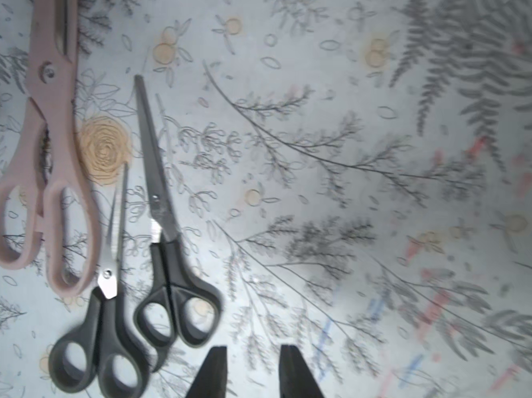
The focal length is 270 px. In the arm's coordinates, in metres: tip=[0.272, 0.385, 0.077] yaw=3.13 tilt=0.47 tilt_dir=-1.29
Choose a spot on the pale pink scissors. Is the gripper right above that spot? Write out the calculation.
Pale pink scissors: pixel (52, 57)
Spot straight below the gripper: (268, 299)
Offset right in the image ≈ -0.126 m
Offset up in the image ≈ 0.130 m
Image right, in the arm's axes = (cos(yaw), sin(yaw)) = (cos(3.13), sin(3.13)) = (-1.000, 0.012)
Image up, in the arm's axes = (-sin(yaw), cos(yaw)) = (-0.012, -1.000)
Move = offset right · image right + offset up · image up = -0.126 · (-1.000, 0.012) + 0.130 · (-0.012, -1.000) = (0.124, -0.132) m
New position = tip + move = (0.272, 0.385) + (0.124, -0.132) = (0.396, 0.253) m
Distance to move = √(0.124² + (-0.132)²) = 0.181 m
Lined up (within 0.02 m)? 0.181 ≥ 0.02, so no
